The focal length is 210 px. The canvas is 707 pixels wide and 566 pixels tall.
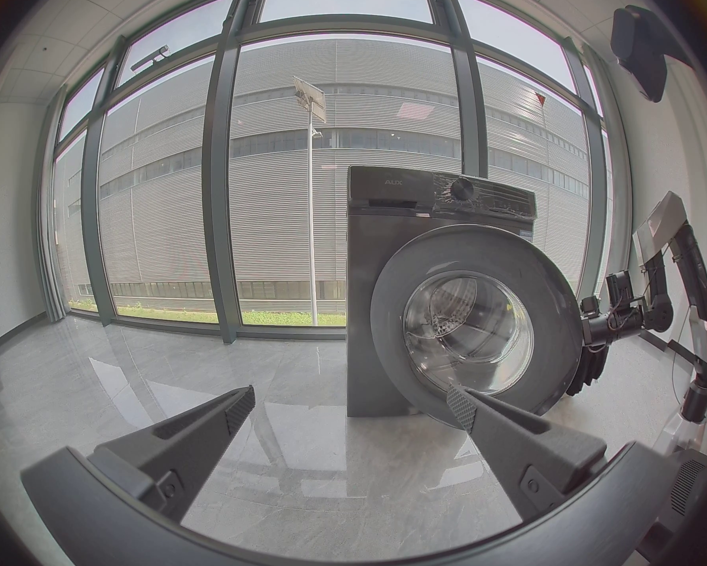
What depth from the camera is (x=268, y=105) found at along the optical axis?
90.7 cm

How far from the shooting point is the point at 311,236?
113.4cm

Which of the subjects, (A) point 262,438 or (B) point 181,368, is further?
(B) point 181,368

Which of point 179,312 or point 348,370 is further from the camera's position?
point 179,312

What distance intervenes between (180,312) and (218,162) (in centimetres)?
108.9

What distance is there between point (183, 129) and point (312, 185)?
1006mm

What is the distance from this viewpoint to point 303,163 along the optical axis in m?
1.023

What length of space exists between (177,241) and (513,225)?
5.720 feet

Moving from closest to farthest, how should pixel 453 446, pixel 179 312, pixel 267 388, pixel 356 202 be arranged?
pixel 356 202, pixel 453 446, pixel 267 388, pixel 179 312

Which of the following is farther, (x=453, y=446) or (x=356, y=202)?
(x=453, y=446)

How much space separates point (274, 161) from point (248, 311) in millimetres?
943

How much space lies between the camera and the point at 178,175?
974mm

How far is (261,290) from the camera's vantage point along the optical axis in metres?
1.214

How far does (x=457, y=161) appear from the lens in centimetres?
104.4

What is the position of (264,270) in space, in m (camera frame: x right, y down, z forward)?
(-0.536, -0.075, 1.180)

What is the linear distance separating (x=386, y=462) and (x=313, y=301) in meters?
0.920

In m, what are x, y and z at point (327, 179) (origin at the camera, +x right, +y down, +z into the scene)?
(-0.139, -0.568, 1.053)

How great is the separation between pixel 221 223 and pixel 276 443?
1.114 m

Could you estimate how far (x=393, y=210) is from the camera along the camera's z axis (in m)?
0.482

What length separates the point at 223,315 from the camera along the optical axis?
3.555 ft

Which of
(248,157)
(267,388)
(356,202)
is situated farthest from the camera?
(248,157)

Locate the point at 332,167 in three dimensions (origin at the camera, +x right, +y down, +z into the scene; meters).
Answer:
(-0.110, -0.632, 1.036)

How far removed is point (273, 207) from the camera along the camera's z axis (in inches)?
42.70
